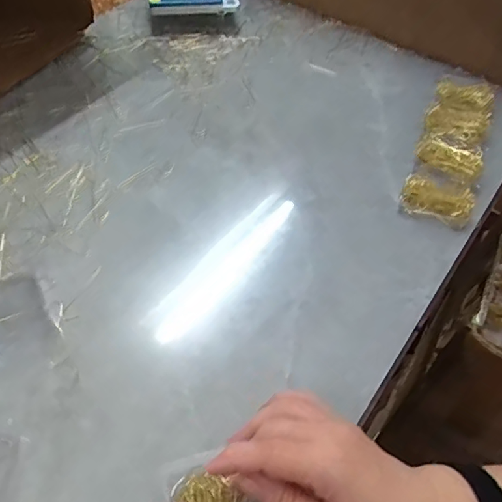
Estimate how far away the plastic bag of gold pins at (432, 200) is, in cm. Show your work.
Endpoints: (401, 189), (472, 211)
Real size: about 7.7 cm
Size in pixels = sqrt((472 - 401)^2 + (211 - 189)^2) = 74 px
Focal length: about 490 px
Depth = focal length * real size / size in pixels = 490 * 7.7 / 74 = 51.0 cm
